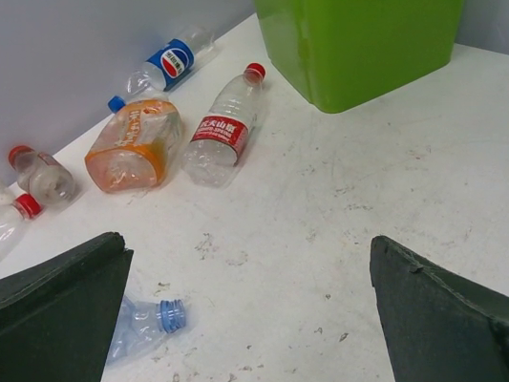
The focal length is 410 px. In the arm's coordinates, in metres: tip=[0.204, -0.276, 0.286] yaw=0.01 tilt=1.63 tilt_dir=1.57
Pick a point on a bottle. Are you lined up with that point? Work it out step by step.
Bottle: pixel (213, 152)
Spot straight below the gripper: below the image
Offset right in the image ≈ -0.101 m
Offset up in the image ≈ 0.320 m
Image right, in the arm's axes = (cos(yaw), sin(yaw)) = (cos(0.01), sin(0.01)) = (1.000, 0.010)
Image up, in the arm's axes = (-sin(yaw), cos(yaw)) = (-0.010, 1.000)
Move = offset right * image right + offset up * image up = -0.101 * (1.000, 0.010) + 0.320 * (-0.010, 1.000) = (-0.104, 0.319) m
Goal = tip + move = (0.204, -0.276) + (-0.104, 0.319) = (0.100, 0.043) m
Length of the move = sqrt((-0.104)^2 + 0.319^2) = 0.336 m
Lined up (within 0.02 m)? 0.336 >= 0.02, so no
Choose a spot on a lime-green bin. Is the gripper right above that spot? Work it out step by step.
Lime-green bin: pixel (359, 17)
Spot straight below the gripper: below the image
Offset right in the image ≈ 0.102 m
Offset up in the image ≈ 0.413 m
Image right, in the arm's axes = (cos(yaw), sin(yaw)) = (cos(0.01), sin(0.01)) = (1.000, 0.010)
Image up, in the arm's axes = (-sin(yaw), cos(yaw)) = (-0.010, 1.000)
Move = offset right * image right + offset up * image up = 0.102 * (1.000, 0.010) + 0.413 * (-0.010, 1.000) = (0.098, 0.414) m
Goal = tip + move = (0.204, -0.276) + (0.098, 0.414) = (0.302, 0.138) m
Length of the move = sqrt(0.098^2 + 0.414^2) = 0.425 m
Lined up (within 0.02 m)? 0.425 >= 0.02, so no
